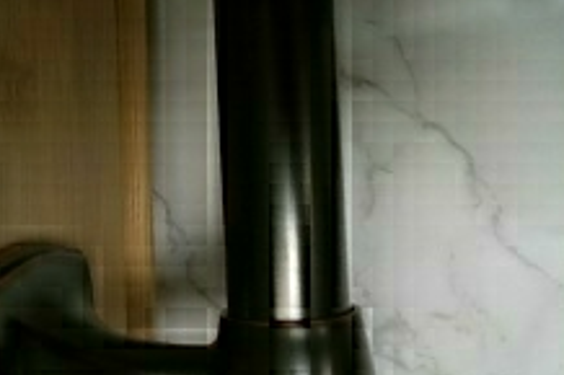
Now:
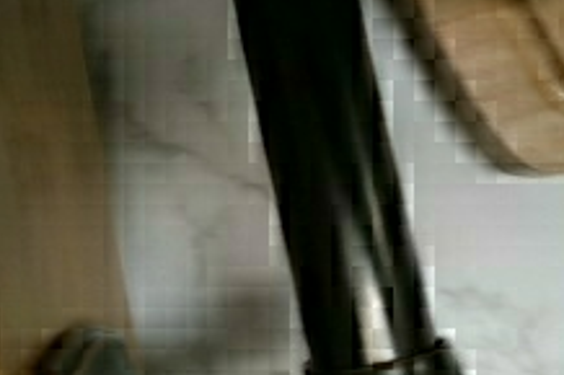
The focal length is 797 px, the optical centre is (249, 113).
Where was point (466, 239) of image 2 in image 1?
out of view
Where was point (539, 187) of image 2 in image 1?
out of view
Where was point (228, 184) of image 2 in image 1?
[408, 123]
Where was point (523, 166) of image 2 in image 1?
out of view
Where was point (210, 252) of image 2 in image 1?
[382, 186]
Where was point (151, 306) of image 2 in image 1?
hidden
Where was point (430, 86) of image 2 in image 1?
out of view
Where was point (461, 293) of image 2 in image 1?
out of view
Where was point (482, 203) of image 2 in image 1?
out of view
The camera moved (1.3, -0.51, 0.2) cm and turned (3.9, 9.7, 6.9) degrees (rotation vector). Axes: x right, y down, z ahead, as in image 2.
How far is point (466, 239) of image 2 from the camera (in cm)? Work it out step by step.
Match in image 1: out of view, so can't triangulate
Depth ~ 21.8 cm
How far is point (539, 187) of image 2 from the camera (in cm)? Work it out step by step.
Match in image 1: out of view, so can't triangulate
Depth ~ 21.9 cm
